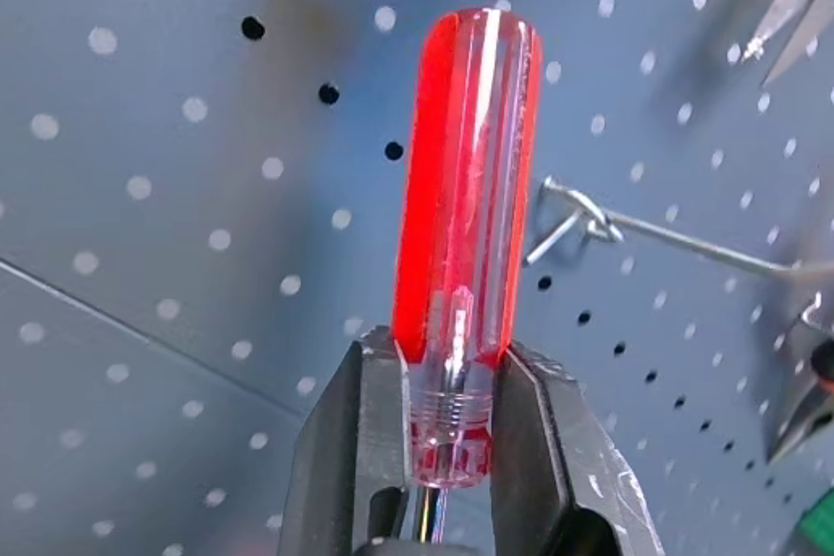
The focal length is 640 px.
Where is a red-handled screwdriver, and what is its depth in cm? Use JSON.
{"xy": [464, 241], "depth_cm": 10.5}
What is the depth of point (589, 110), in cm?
18.8
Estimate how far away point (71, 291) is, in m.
0.157
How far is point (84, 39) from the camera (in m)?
0.138
